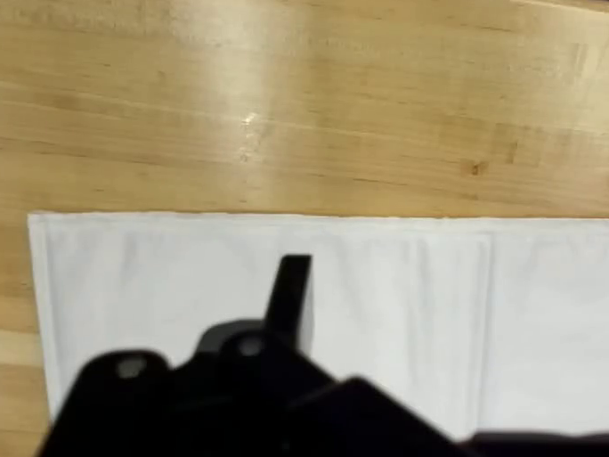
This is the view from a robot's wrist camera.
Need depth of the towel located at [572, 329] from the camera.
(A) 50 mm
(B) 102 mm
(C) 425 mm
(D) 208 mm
(C)
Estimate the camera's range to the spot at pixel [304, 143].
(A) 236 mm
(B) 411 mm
(B)
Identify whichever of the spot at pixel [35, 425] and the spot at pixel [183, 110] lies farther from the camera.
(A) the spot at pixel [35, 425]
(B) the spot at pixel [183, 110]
(A)
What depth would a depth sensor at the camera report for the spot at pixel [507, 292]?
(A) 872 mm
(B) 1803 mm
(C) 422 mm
(C)
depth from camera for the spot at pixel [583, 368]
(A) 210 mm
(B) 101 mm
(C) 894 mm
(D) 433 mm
(D)
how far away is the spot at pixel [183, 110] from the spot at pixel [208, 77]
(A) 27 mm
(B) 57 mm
(A)
